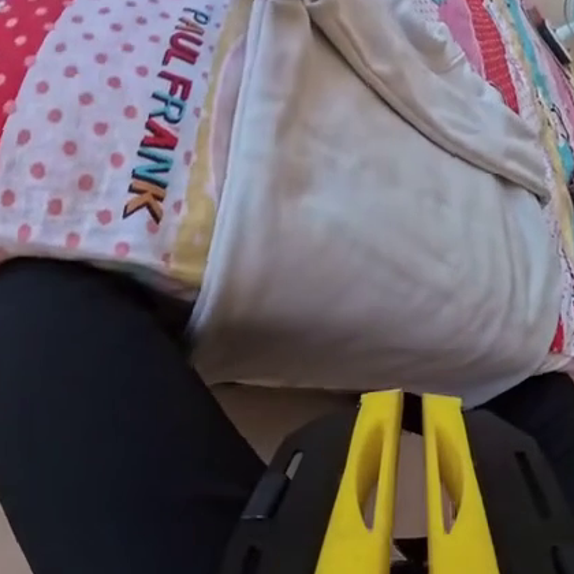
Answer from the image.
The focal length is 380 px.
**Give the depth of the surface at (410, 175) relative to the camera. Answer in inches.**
Approx. 12.3 in.

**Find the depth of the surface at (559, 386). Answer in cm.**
Approx. 44.9 cm.

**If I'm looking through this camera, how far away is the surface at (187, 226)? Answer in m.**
Approx. 0.223 m.

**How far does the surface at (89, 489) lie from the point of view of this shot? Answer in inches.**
Approx. 6.1 in.

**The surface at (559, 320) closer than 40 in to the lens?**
Yes.

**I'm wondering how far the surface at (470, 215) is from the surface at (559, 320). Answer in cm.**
Approx. 23.5 cm.

